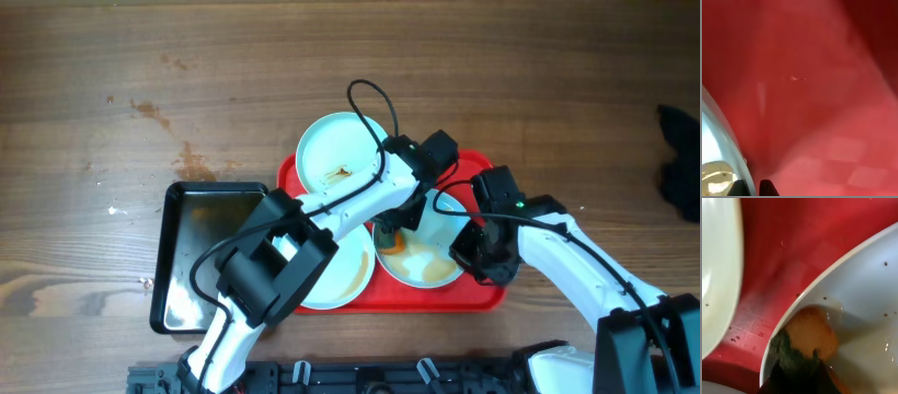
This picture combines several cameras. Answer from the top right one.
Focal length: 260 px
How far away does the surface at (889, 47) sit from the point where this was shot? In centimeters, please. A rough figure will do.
8 cm
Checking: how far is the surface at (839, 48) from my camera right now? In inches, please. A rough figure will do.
3 in
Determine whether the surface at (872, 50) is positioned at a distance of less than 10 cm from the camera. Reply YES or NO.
YES
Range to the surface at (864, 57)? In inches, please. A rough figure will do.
3 in
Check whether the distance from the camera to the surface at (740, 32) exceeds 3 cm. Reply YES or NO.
YES
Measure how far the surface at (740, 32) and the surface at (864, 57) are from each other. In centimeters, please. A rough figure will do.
4 cm
